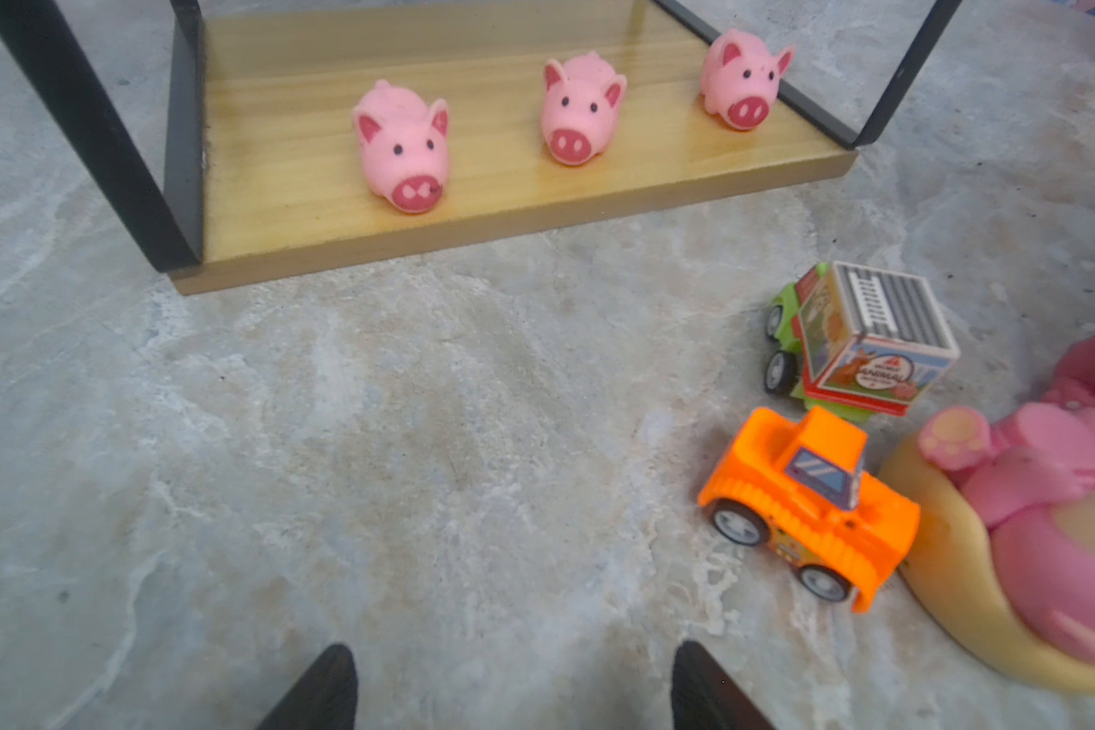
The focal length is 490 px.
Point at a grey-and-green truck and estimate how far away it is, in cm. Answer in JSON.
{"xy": [856, 340], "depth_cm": 12.4}
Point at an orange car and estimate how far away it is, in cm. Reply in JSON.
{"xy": [812, 505], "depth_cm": 11.4}
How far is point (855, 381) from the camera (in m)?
0.133
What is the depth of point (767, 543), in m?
0.128
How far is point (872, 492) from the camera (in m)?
0.114
